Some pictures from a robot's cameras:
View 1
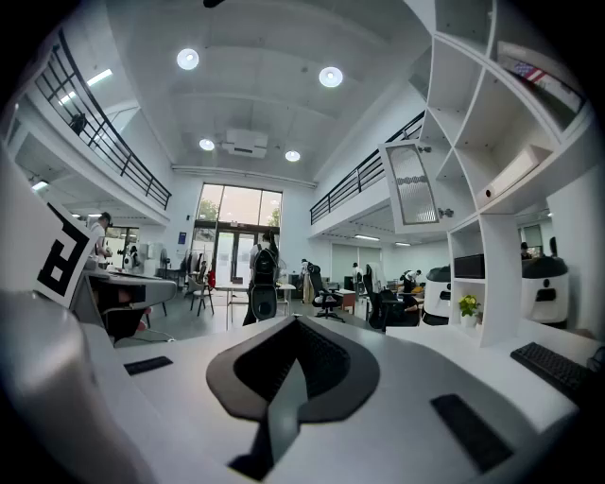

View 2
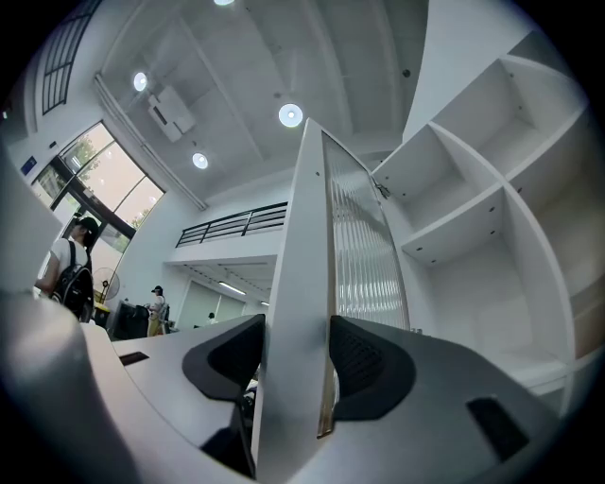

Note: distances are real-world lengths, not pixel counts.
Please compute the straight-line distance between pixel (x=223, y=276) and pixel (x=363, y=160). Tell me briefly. About 5.07 meters.
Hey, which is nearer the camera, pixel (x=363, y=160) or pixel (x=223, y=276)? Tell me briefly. Pixel (x=363, y=160) is in front.
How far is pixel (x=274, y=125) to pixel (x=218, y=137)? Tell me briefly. 1.69 meters or so.
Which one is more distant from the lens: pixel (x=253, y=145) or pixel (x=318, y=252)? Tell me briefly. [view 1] Pixel (x=318, y=252), it's more distant.
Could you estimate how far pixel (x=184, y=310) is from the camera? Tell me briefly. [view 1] 2.41 meters, roughly.
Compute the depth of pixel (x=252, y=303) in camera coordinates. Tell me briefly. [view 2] It's roughly 6.34 meters from the lens.
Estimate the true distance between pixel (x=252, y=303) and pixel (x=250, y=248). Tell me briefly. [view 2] The distance is about 4.90 meters.
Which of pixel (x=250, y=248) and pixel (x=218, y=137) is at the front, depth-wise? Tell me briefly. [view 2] Pixel (x=250, y=248) is closest.
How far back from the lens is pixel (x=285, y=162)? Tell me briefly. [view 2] Roughly 3.83 meters from the viewpoint.
